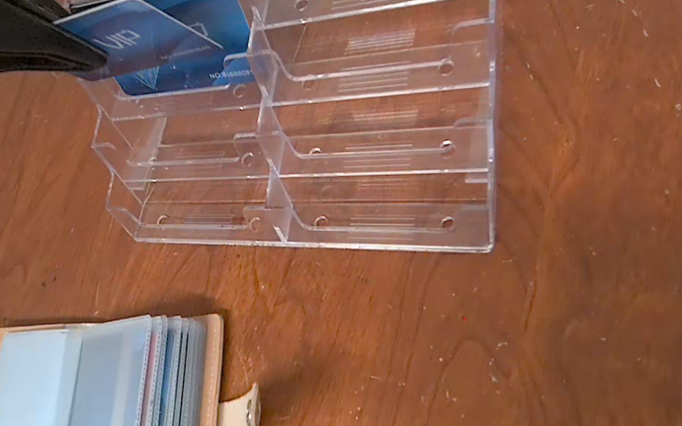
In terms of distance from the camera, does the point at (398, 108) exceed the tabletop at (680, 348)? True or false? true
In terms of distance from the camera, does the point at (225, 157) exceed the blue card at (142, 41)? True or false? true
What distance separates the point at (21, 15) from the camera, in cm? Somewhere near 20.7cm.
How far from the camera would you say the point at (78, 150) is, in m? The point at (78, 150) sits about 0.348m away.
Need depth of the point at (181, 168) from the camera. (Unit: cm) About 31.3cm.
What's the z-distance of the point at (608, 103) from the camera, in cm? 25.9cm, roughly.
